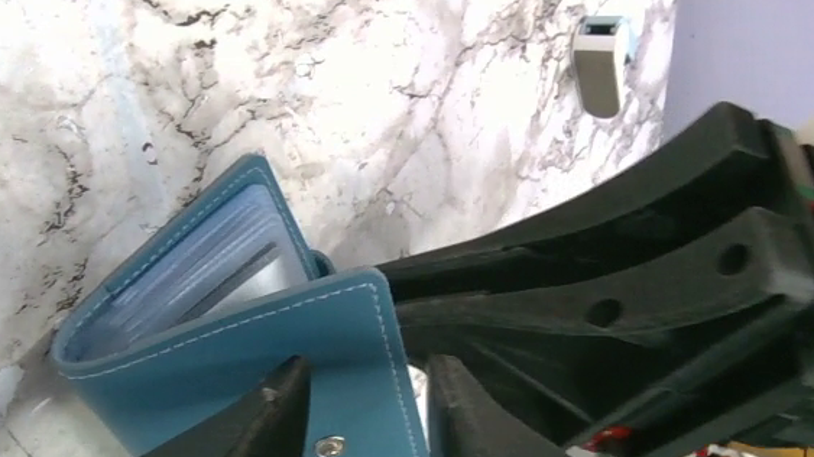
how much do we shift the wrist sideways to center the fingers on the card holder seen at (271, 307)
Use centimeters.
1.9 left

